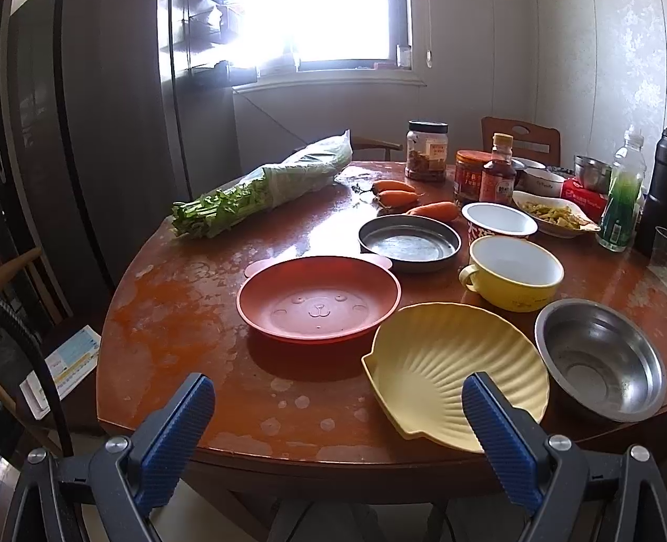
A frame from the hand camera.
- the point at column 269, row 223 distance from lens: 522 millimeters.
- more remote of the point at column 147, row 454 and the point at column 341, row 72: The point at column 341, row 72.
- farther of the point at column 596, row 127 and the point at column 539, row 339: The point at column 596, row 127.
